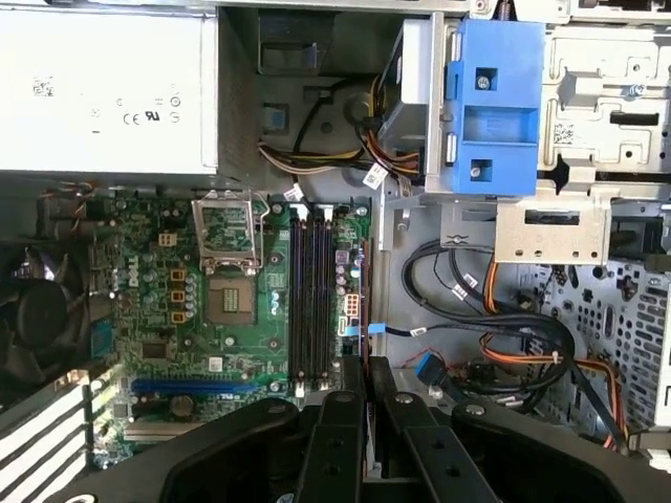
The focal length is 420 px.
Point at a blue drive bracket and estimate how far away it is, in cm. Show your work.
Position in the image: (495, 83)
Opposite edges: (487, 194), (497, 21)
Span in pixels = sqrt((497 - 487)^2 + (194 - 21)^2) = 173 px
Physical span: about 8.2 cm
Distance = focal length * physical span / span in pixels = 420 * 8.2 / 173 = 19.9 cm
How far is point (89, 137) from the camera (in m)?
0.206
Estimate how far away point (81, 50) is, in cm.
20.2
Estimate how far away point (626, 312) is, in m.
0.257
